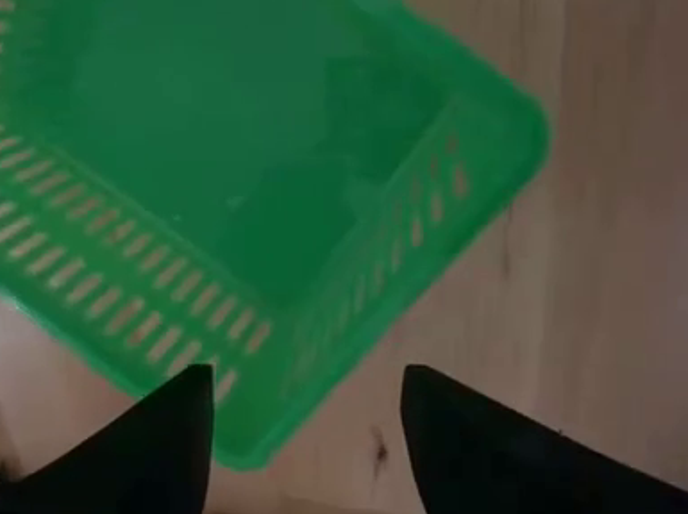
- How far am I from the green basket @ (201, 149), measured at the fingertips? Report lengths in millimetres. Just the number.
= 105
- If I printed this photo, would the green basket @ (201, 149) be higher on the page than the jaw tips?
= yes
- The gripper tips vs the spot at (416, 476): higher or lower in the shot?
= higher
